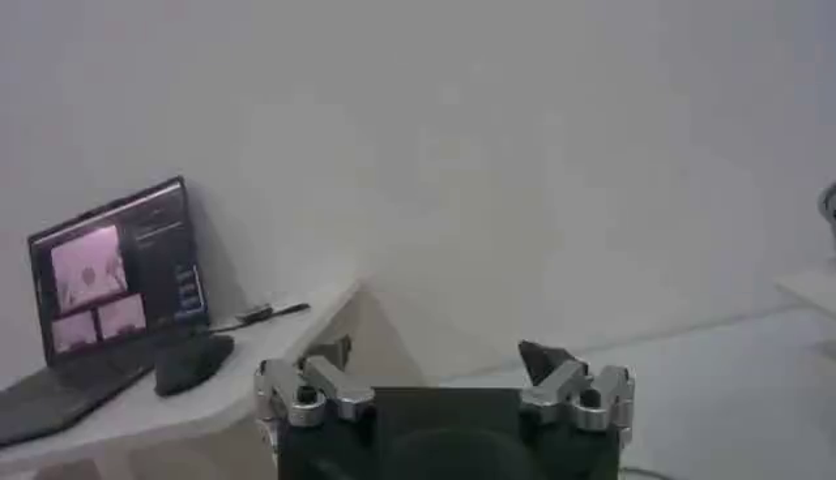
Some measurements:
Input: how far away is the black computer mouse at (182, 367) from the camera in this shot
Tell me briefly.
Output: It's about 44.7 cm away.
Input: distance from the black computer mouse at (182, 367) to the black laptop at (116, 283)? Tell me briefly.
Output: Close to 41.7 cm.
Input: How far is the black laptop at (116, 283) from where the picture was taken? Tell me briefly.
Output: That's 75.1 cm.
